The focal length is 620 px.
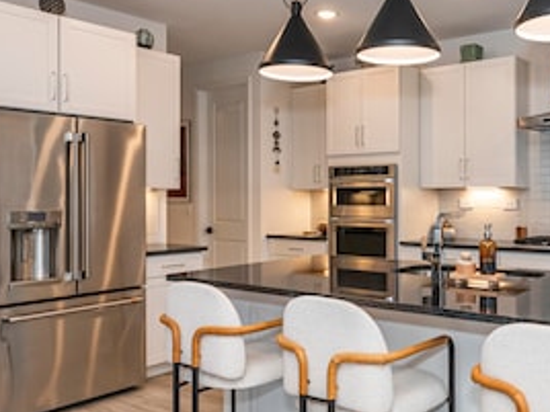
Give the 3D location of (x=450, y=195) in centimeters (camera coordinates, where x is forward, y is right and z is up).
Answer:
(523, 153, 9)

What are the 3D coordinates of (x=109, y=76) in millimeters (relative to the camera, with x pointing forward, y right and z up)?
(4286, -1014, 827)

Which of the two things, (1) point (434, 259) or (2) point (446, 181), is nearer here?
(1) point (434, 259)

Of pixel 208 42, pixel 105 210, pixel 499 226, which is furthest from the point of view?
pixel 208 42

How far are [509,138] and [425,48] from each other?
232cm

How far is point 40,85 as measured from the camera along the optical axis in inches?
157

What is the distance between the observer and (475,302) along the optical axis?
2.01 meters

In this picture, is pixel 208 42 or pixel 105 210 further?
pixel 208 42

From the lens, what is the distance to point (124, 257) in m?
4.16

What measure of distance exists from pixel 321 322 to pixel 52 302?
2.27m

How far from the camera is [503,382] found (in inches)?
62.2

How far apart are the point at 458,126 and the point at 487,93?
350 millimetres

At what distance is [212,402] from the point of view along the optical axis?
4010 mm

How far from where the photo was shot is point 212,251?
6.70 m

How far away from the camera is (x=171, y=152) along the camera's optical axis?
16.5 ft

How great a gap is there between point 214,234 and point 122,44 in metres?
2.73

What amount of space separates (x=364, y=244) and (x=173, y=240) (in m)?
2.77

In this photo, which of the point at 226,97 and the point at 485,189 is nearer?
the point at 485,189

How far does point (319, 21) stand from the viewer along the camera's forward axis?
500cm

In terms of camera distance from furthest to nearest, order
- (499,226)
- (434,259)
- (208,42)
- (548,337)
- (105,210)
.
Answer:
(208,42) → (499,226) → (105,210) → (434,259) → (548,337)

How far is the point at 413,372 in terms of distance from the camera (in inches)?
88.5

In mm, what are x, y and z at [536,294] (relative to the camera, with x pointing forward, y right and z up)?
(2137, 952, -322)

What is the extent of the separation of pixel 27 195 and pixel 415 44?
7.76 ft
